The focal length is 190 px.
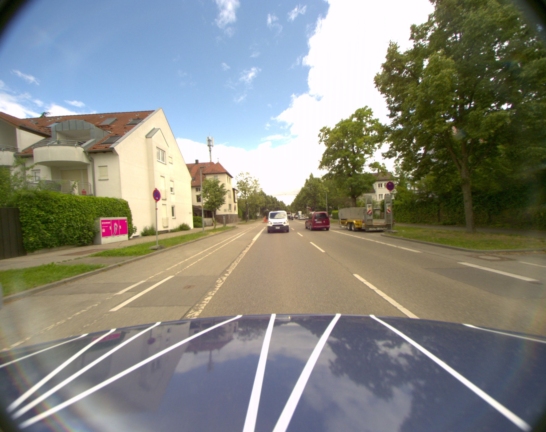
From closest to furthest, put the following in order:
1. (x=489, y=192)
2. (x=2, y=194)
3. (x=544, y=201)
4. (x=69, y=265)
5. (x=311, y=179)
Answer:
(x=69, y=265)
(x=2, y=194)
(x=544, y=201)
(x=489, y=192)
(x=311, y=179)

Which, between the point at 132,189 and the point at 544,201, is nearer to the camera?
the point at 544,201

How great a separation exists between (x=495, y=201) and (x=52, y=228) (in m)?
23.8

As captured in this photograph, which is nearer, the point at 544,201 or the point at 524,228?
the point at 544,201

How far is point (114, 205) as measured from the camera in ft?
42.3

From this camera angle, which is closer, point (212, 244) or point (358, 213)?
point (212, 244)

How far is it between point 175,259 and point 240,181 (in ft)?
116

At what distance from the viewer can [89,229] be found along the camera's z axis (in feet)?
35.8

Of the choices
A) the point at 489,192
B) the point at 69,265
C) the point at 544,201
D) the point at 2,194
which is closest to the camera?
the point at 69,265

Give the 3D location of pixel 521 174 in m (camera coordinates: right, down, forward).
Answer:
(10.91, -1.90, 8.45)

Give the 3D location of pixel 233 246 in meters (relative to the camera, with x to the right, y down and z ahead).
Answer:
(-2.32, 1.60, 11.07)

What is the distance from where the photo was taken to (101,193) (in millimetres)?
14065

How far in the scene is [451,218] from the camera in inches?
577

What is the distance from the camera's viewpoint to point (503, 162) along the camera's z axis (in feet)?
32.6

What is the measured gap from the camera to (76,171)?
1463cm

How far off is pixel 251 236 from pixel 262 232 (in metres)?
3.57

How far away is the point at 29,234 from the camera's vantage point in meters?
8.36

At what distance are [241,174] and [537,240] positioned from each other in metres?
42.2

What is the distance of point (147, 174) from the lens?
55.7 feet

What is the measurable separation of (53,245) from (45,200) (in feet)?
7.13

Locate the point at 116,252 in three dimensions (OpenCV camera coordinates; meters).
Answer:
(-7.15, 1.54, 8.70)

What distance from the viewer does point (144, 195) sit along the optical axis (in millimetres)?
16487

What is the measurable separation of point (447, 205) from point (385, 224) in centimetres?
507
